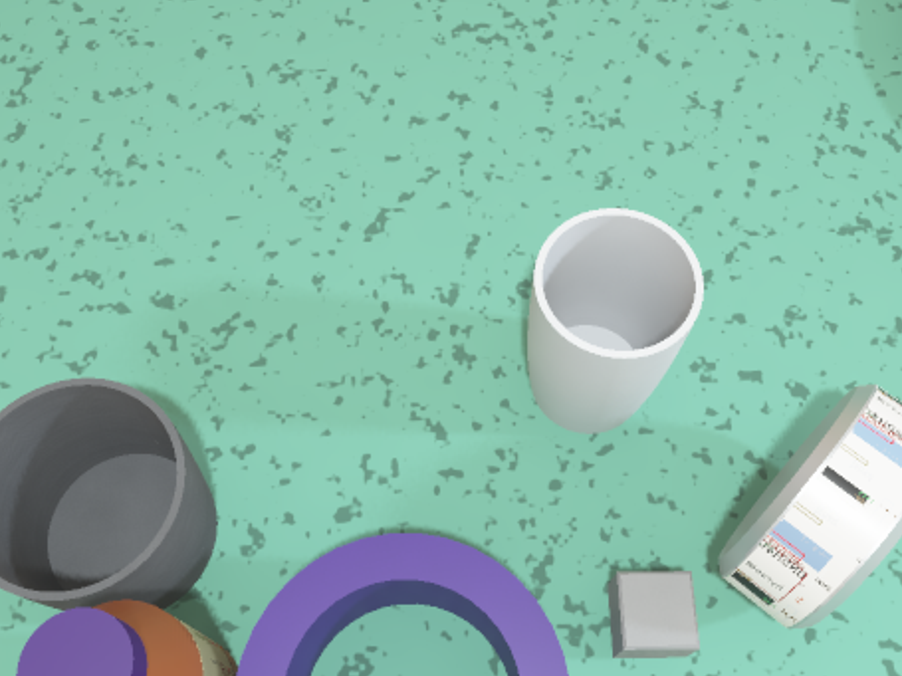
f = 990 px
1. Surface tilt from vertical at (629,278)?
2°.
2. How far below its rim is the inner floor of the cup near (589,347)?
81mm.
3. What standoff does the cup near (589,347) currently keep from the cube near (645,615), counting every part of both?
57mm.
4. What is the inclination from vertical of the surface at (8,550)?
3°.
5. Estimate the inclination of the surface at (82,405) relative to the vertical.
2°.
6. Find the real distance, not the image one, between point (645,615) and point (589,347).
99mm.
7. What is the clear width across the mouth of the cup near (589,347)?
51mm.
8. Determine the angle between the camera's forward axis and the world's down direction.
24°.
